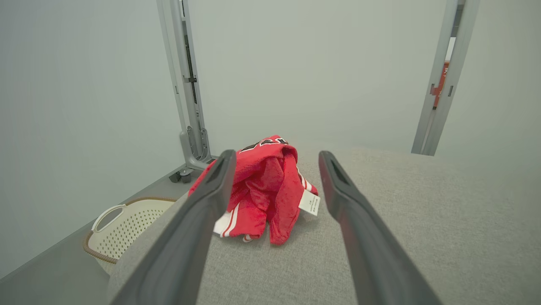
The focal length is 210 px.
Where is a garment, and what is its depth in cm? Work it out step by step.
Position in the image: (271, 185)
Edge pixels: (257, 238), (286, 141)
Size in pixels = √((286 - 257)² + (238 - 141)²) = 101 px
Physical size ≈ 13.3 cm
Depth = focal length × physical size / size in pixels = 210 × 13.3 / 101 = 27.7 cm
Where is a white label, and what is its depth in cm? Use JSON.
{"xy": [309, 204], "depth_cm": 28.2}
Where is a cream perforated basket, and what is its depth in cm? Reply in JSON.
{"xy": [107, 240], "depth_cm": 62.3}
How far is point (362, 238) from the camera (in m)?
0.07
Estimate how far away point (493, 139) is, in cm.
65.7
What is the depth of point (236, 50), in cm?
88.4
